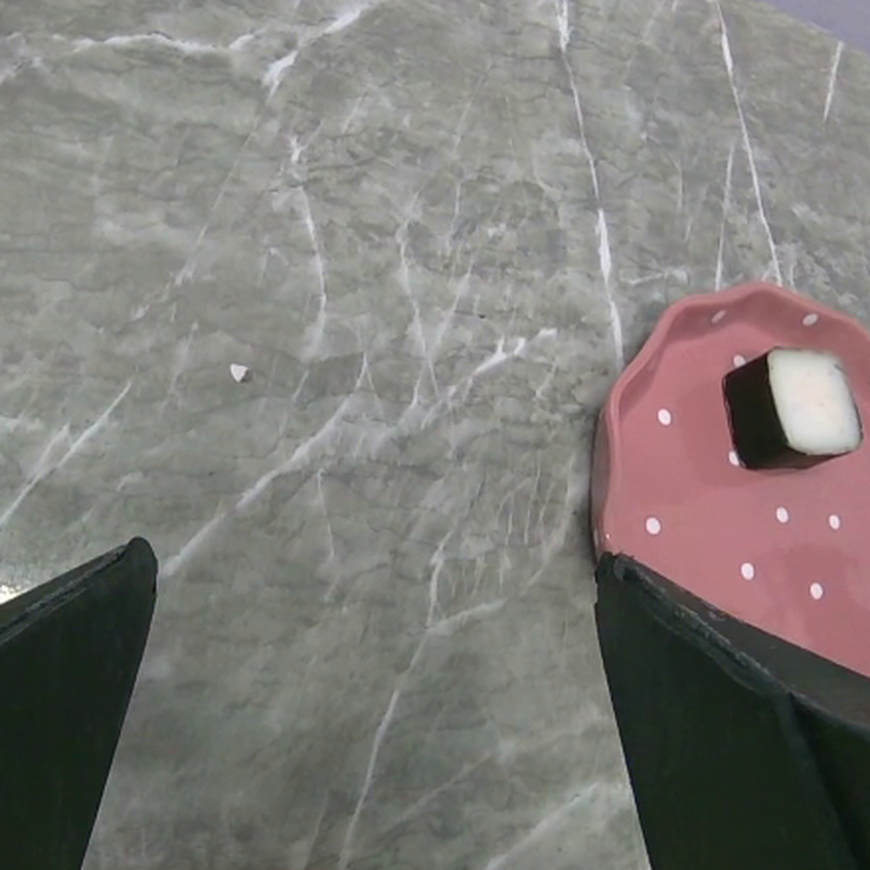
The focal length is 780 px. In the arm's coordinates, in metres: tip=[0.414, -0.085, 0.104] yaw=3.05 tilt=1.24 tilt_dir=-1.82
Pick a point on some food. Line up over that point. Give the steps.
Food: pixel (789, 400)
Going straight down, the gripper lands at: (262, 622)
Error right in the image ≈ 0.185 m
Error up in the image ≈ 0.088 m
Image right, in the arm's axes = (cos(yaw), sin(yaw)) = (cos(3.05), sin(3.05)) = (-0.996, 0.091)
Image up, in the arm's axes = (-sin(yaw), cos(yaw)) = (-0.091, -0.996)
Move = error right × image right + error up × image up = 0.185 × (-0.996, 0.091) + 0.088 × (-0.091, -0.996) = (-0.192, -0.071) m
New position = tip + move = (0.414, -0.085) + (-0.192, -0.071) = (0.222, -0.156) m
Length of the move = √((-0.192)² + (-0.071)²) = 0.205 m
Lined up before moving (within 0.02 m)? 0.205 ≥ 0.02, so no
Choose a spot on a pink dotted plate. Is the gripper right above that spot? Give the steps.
Pink dotted plate: pixel (851, 556)
Going straight down, the gripper lands at: (262, 622)
Error right in the image ≈ 0.237 m
Error up in the image ≈ 0.039 m
Image right, in the arm's axes = (cos(yaw), sin(yaw)) = (cos(3.05), sin(3.05)) = (-0.996, 0.091)
Image up, in the arm's axes = (-sin(yaw), cos(yaw)) = (-0.091, -0.996)
Move = error right × image right + error up × image up = 0.237 × (-0.996, 0.091) + 0.039 × (-0.091, -0.996) = (-0.240, -0.017) m
New position = tip + move = (0.414, -0.085) + (-0.240, -0.017) = (0.174, -0.102) m
Length of the move = √((-0.240)² + (-0.017)²) = 0.241 m
Lined up (within 0.02 m)? 0.241 ≥ 0.02, so no
